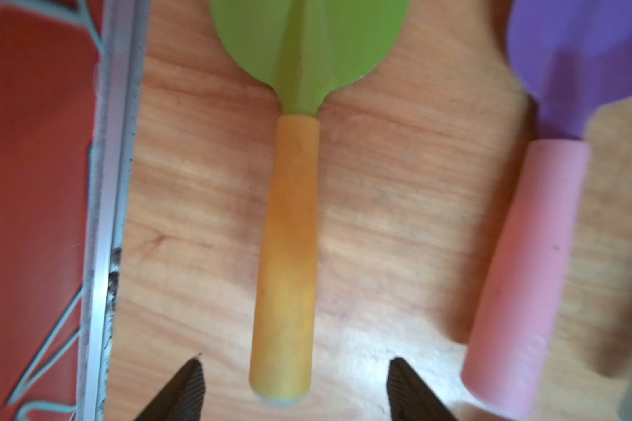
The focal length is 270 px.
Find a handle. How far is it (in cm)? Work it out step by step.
Location: (524, 282)
Endpoints: (491, 409), (562, 139)
Apparent size = sqrt((562 - 491)^2 + (409 - 139)^2) = 279 px
Real size ≈ 10.2 cm
Depth = focal length * real size / apparent size = 270 * 10.2 / 279 = 9.9 cm
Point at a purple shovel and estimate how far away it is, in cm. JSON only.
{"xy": [591, 36], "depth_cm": 9.9}
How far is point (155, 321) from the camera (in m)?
0.146
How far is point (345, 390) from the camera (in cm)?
14.9
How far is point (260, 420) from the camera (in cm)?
15.8
